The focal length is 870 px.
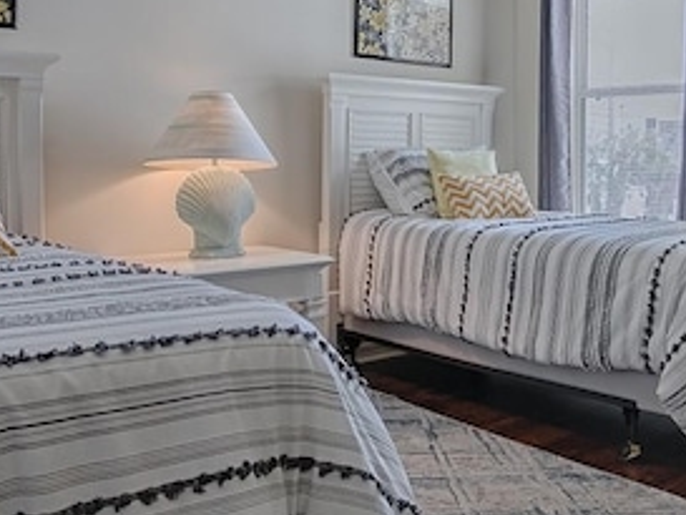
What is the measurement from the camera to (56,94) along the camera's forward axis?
352 centimetres

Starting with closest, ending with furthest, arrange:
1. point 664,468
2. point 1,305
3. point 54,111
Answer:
point 1,305
point 664,468
point 54,111

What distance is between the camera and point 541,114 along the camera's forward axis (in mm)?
4616

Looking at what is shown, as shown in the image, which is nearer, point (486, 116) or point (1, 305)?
point (1, 305)

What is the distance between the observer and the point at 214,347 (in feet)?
5.15

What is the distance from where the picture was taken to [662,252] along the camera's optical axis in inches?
108

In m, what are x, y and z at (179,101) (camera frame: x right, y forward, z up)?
(-0.69, 3.82, 0.68)

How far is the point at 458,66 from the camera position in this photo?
15.6 feet

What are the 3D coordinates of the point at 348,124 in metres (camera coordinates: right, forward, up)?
(0.03, 4.16, 0.65)

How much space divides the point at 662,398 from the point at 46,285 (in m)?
1.77

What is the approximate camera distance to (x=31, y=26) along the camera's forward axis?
344 centimetres

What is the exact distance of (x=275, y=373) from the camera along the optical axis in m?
1.60

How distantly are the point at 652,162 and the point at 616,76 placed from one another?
1.70 feet

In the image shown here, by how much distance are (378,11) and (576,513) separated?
2.76 metres

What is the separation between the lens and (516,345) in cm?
319

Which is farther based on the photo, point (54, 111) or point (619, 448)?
point (54, 111)

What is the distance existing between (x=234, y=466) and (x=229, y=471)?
0.01 metres

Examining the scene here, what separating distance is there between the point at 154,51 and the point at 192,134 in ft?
1.69

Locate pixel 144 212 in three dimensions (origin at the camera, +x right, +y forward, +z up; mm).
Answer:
(-814, 3804, 203)

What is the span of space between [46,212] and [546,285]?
1.95m

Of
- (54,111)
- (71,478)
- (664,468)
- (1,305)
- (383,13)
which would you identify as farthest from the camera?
(383,13)

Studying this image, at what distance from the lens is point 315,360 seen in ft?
5.38
